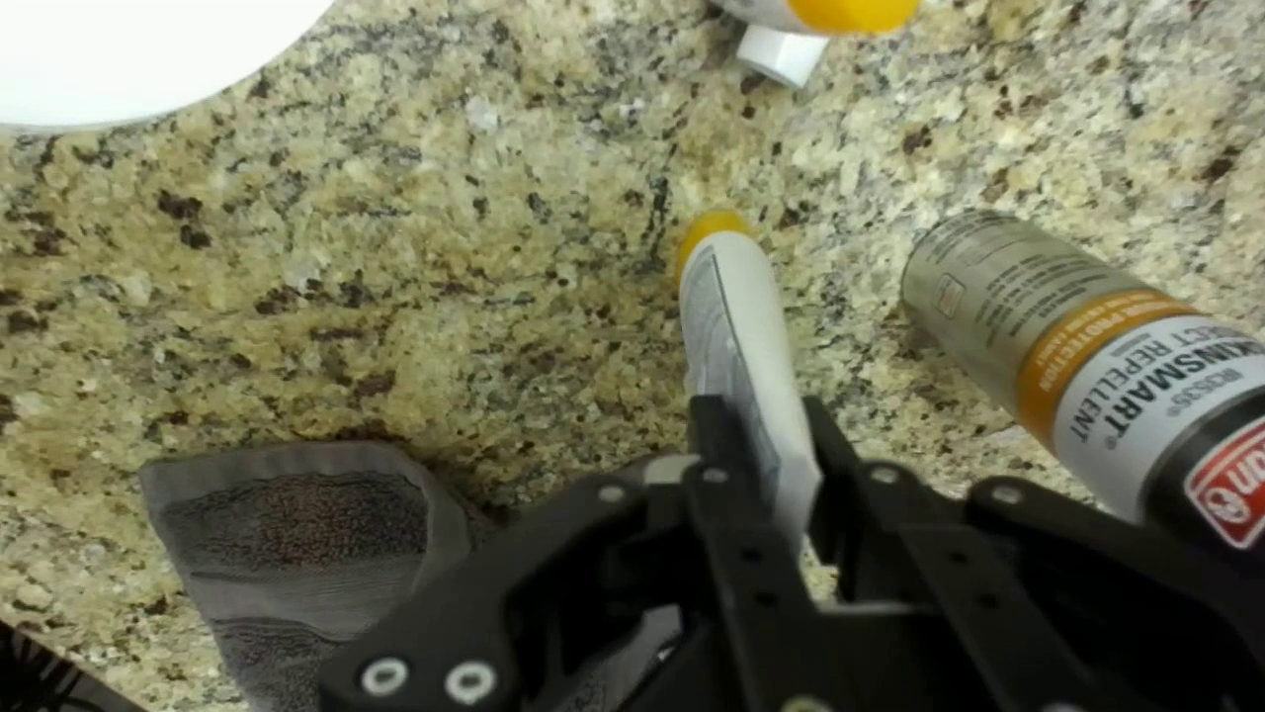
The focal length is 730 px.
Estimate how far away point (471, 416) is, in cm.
27.7
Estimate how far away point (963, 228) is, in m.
0.25
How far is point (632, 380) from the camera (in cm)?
27.6
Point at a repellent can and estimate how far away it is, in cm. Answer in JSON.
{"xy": [1087, 365], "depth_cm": 18.3}
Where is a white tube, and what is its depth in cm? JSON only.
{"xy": [756, 326], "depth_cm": 16.4}
